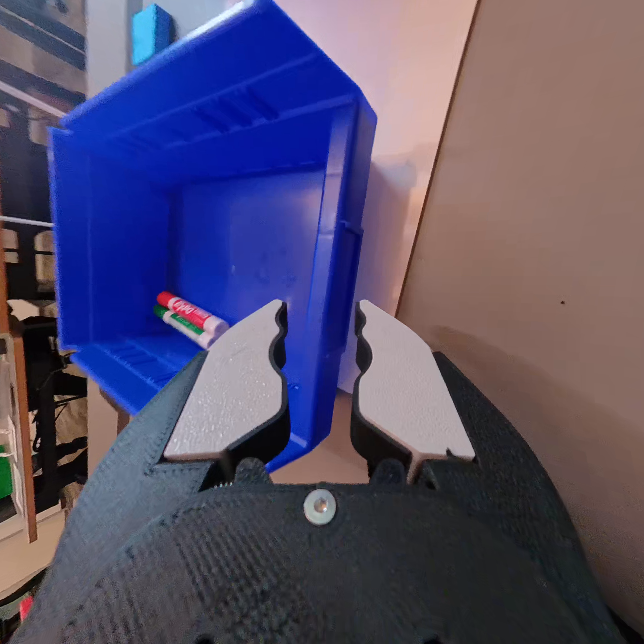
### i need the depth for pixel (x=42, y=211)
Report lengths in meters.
1.271 meters

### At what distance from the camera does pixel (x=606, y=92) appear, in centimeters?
12.4 centimeters

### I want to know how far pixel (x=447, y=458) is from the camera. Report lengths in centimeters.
6.2 centimeters

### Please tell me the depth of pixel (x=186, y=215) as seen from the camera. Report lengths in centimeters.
31.1 centimeters

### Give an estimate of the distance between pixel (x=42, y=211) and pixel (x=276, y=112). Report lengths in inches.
68.8 inches

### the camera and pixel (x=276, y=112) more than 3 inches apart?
yes

